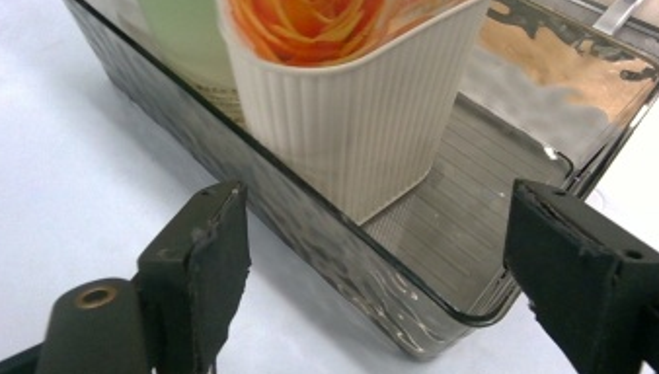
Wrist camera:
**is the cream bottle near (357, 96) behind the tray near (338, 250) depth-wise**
No

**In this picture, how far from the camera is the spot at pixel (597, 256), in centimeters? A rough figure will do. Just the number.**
7

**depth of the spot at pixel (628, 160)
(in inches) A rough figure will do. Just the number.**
10

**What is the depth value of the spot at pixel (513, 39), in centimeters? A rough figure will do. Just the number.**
22

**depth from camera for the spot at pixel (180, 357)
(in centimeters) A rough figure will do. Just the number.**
7

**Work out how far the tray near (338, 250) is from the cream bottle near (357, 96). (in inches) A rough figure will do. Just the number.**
2

